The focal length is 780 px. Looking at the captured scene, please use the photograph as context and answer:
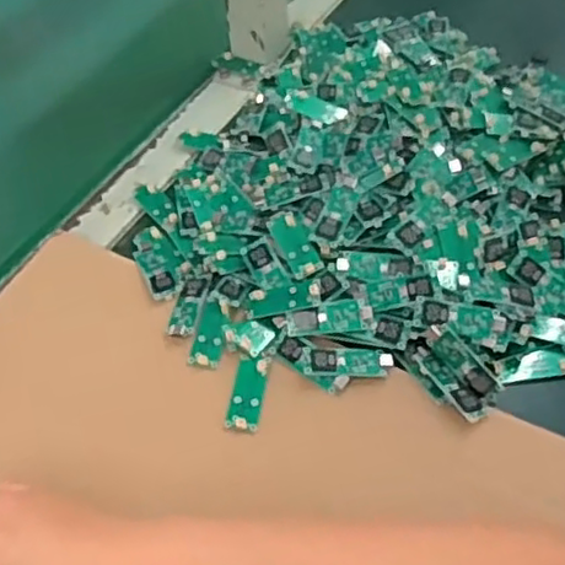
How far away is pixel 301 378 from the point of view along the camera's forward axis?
18.48 inches

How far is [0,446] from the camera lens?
17.95 inches

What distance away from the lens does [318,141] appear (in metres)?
0.56

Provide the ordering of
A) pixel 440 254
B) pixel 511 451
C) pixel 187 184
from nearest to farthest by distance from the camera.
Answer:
pixel 511 451
pixel 440 254
pixel 187 184

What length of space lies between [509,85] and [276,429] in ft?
1.04

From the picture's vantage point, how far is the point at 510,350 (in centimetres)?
46.4

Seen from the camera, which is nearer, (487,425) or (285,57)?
(487,425)

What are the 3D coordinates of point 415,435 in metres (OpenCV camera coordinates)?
(0.073, 0.083, 0.446)

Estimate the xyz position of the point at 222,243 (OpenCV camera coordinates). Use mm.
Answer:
(-40, -26, 520)

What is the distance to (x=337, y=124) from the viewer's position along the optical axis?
56.9 centimetres

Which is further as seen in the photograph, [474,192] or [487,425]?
[474,192]

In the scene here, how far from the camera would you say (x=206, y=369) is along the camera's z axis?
1.562 ft

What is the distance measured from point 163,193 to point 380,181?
0.16 meters

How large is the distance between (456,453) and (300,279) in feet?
0.45

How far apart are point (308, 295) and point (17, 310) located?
7.60 inches

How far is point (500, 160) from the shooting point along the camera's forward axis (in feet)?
1.77

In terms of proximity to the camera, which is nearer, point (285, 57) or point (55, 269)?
point (55, 269)

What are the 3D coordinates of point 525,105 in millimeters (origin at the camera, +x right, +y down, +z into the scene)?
(177, -130, 570)

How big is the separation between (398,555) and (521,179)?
0.934 feet

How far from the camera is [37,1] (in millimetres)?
837

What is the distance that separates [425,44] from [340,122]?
0.12 metres

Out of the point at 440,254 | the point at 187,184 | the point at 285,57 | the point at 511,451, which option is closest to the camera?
the point at 511,451

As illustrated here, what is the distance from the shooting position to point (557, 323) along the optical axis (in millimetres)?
484
